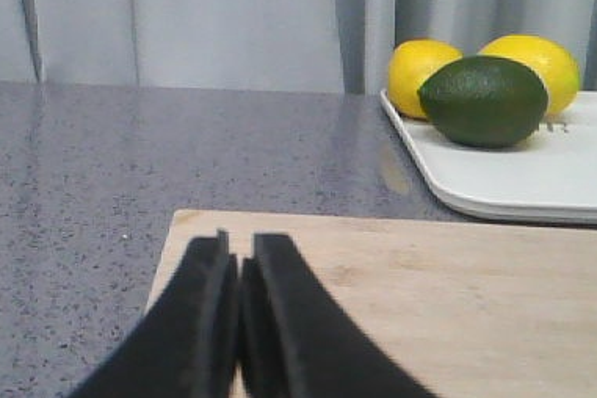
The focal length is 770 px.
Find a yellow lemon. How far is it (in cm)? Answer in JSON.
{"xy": [417, 58], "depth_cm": 60.3}
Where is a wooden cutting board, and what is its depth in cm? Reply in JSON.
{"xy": [585, 343], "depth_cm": 28.9}
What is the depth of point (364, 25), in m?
0.701
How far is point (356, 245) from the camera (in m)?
0.360
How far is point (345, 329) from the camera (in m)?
0.089
